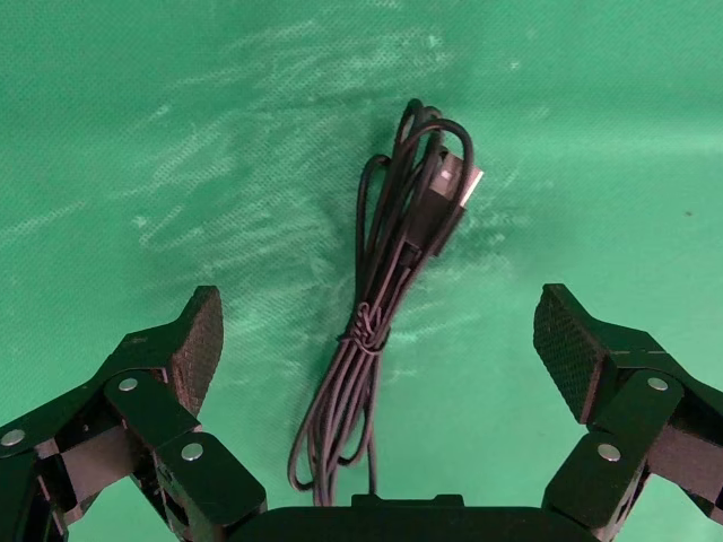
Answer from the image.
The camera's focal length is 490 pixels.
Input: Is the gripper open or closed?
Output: The gripper is open, with its two fingers spread wide apart.
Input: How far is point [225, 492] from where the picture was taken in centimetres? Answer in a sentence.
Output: As far as I can tell, point [225, 492] is 7.3 cm from the camera.
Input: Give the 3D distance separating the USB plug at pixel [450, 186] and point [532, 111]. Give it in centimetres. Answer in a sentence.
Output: The estimated distance from point [532, 111] to the USB plug at pixel [450, 186] is 4.3 cm.
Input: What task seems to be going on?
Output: The gripper seems to be getting ready to pick up a bundled black cable.
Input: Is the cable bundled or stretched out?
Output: The cable is folded into a bundle and tied around the middle.
